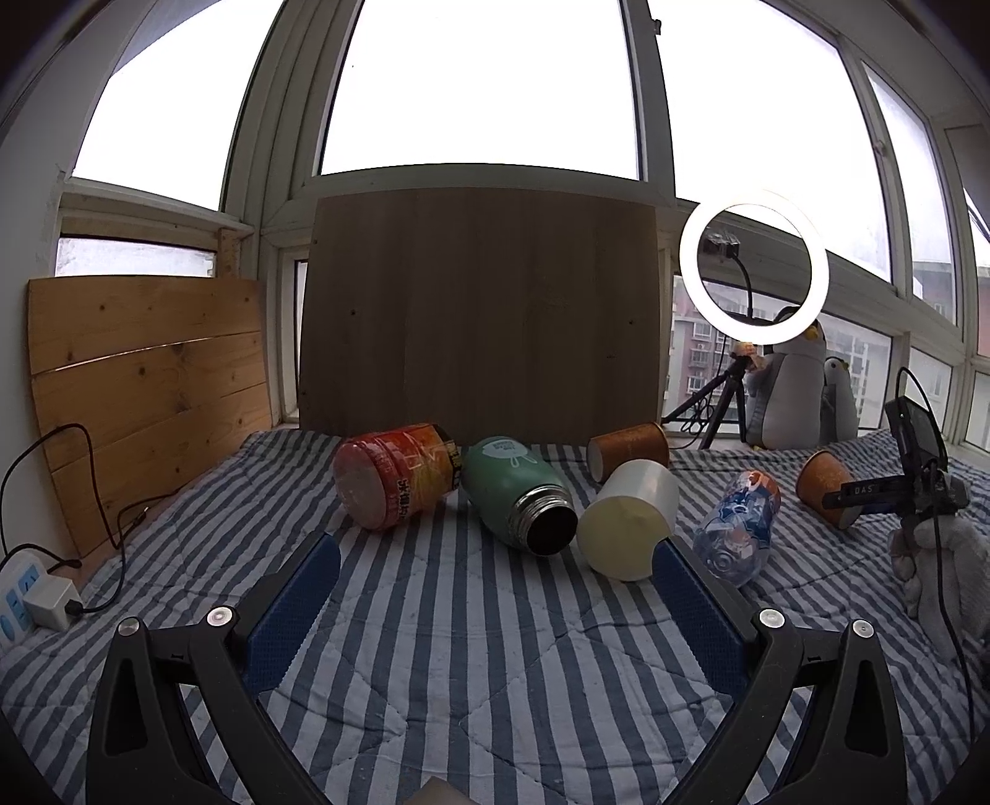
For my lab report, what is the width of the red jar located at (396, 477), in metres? 0.078m
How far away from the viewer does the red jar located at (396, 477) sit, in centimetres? 29.9cm
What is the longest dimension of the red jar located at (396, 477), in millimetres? 114mm
